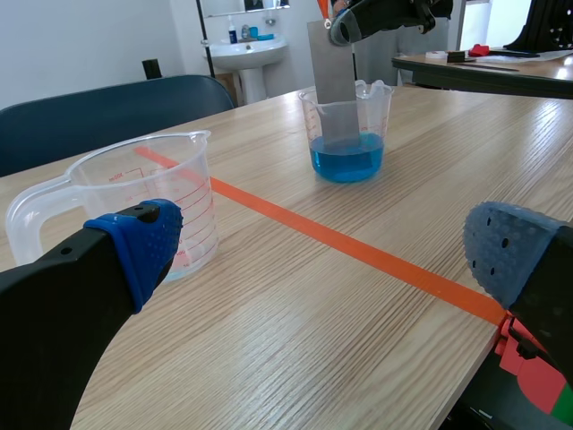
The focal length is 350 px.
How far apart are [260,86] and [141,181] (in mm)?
2380

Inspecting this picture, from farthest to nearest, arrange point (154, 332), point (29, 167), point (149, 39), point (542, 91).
point (149, 39) → point (542, 91) → point (29, 167) → point (154, 332)

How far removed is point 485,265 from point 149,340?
186mm

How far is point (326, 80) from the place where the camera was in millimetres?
341

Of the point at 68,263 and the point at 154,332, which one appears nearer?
the point at 68,263

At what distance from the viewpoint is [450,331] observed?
19.2 cm

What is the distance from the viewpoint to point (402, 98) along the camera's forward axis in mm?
672

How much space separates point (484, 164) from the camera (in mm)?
384

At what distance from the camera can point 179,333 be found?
0.209 m

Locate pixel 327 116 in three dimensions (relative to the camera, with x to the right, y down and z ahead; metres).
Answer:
(0.035, -0.099, 0.329)

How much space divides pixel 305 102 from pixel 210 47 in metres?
2.196

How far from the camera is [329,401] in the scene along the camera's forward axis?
164 millimetres

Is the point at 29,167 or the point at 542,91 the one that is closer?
the point at 29,167

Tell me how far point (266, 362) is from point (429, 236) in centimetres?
16.2

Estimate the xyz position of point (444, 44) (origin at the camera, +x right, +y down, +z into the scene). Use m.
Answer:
(0.706, -0.808, 1.590)

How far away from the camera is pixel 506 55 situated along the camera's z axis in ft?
3.397

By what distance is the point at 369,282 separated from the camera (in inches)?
9.19

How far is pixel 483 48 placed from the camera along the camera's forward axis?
1066 mm

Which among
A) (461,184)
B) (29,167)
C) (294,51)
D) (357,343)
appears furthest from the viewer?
(294,51)

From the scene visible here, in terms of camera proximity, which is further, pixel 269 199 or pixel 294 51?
pixel 294 51

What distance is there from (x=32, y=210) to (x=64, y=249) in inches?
6.48

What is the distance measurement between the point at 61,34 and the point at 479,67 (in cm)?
189.8

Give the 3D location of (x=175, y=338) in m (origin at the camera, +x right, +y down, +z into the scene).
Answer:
(-0.068, 0.069, 0.207)
